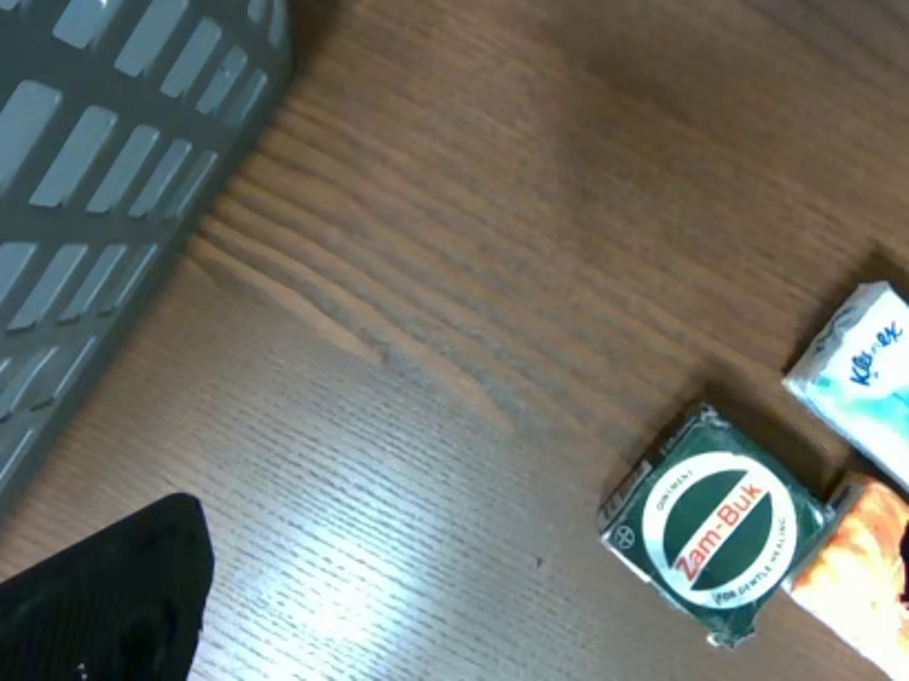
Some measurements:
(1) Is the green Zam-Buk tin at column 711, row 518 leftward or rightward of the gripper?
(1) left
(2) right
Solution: 2
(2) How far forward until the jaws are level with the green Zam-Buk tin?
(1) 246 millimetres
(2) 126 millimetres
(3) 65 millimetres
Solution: 2
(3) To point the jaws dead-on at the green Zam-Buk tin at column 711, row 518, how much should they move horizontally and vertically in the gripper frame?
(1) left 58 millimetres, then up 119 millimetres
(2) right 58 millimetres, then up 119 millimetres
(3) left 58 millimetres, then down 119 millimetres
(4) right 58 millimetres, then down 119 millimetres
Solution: 4
